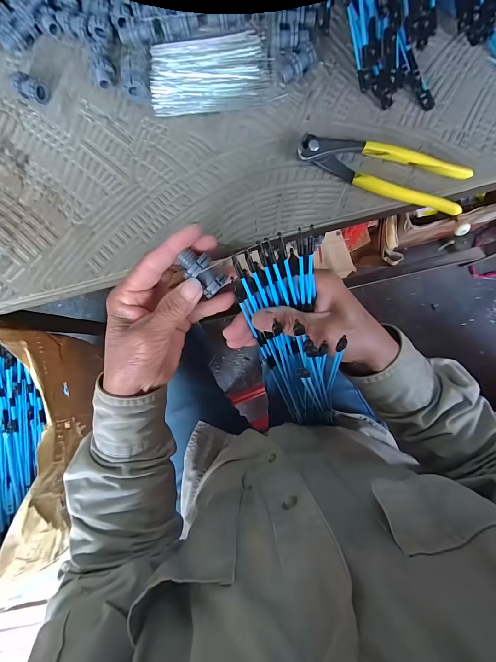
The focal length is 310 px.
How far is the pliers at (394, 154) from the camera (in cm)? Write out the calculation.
Edges: (299, 157), (460, 205)
Real size across the line of sight ~ 16.7 cm
Apparent size = sqrt((460 - 299)**2 + (205 - 157)**2) = 168 px
Distance = focal length * real size / apparent size = 310 * 16.7 / 168 = 30.8 cm
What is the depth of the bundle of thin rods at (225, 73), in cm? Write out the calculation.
Edges: (150, 83), (274, 62)
Real size across the line of sight ~ 13.5 cm
Apparent size = sqrt((274 - 150)**2 + (83 - 62)**2) = 126 px
Distance = focal length * real size / apparent size = 310 * 13.5 / 126 = 33.2 cm
